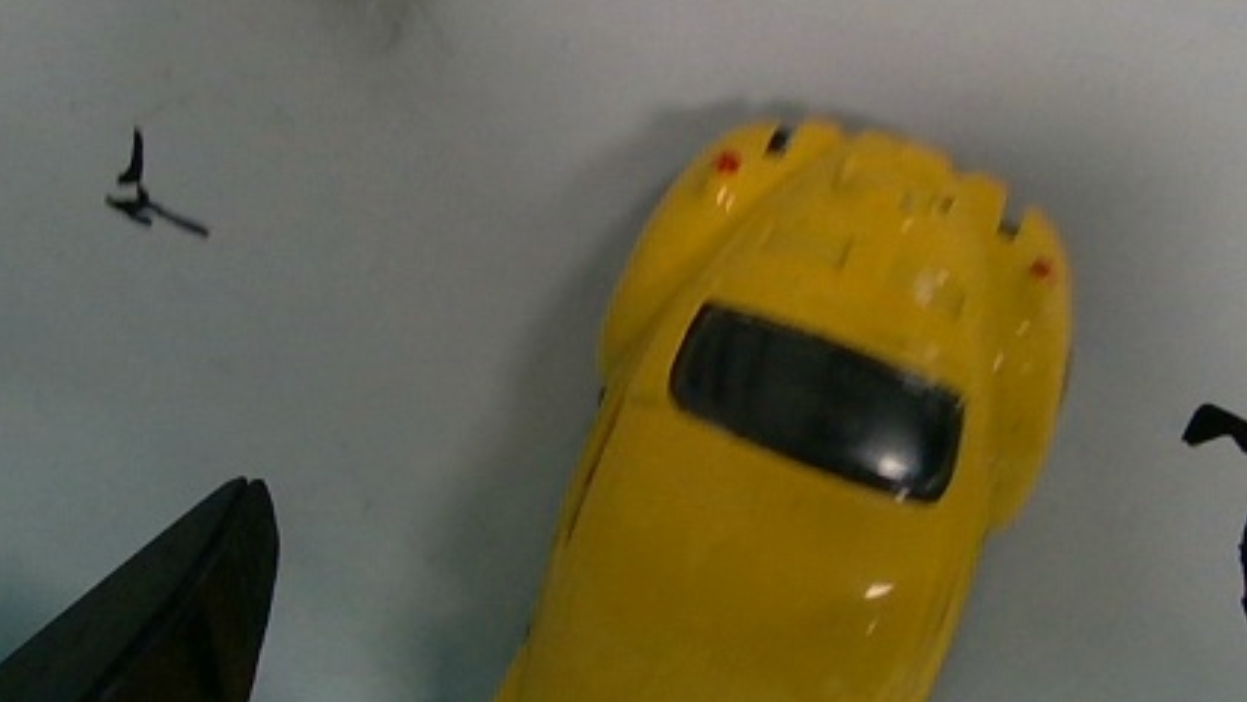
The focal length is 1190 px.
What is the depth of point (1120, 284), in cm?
12.6
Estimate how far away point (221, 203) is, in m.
0.150
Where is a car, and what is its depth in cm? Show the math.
Pixel: (837, 331)
Endpoints: (568, 485), (960, 609)
Span in the image = √((960 − 568)² + (609 − 485)²) = 411 px
True span ≈ 3.7 cm
Distance = focal length × true span / span in the image = 1190 × 3.7 / 411 = 10.7 cm
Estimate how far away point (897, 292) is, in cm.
10.7
